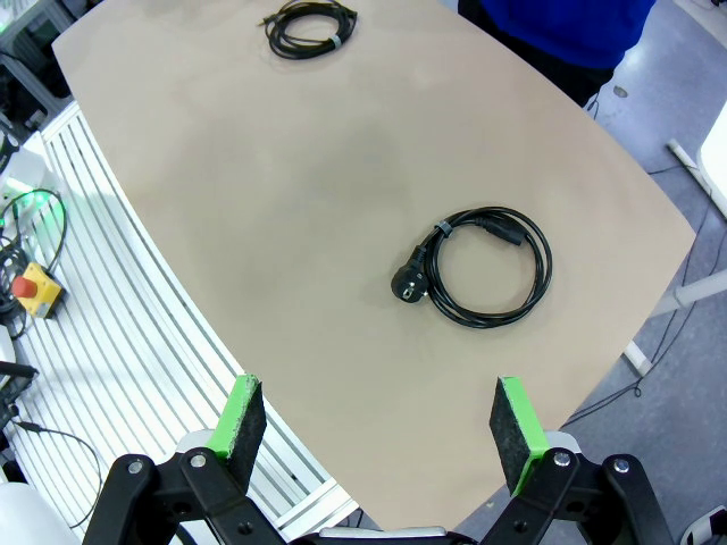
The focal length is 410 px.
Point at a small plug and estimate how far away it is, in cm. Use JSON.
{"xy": [410, 284], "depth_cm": 43.3}
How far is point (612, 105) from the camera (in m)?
1.578
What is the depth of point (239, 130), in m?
0.532
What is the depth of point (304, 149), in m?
0.520
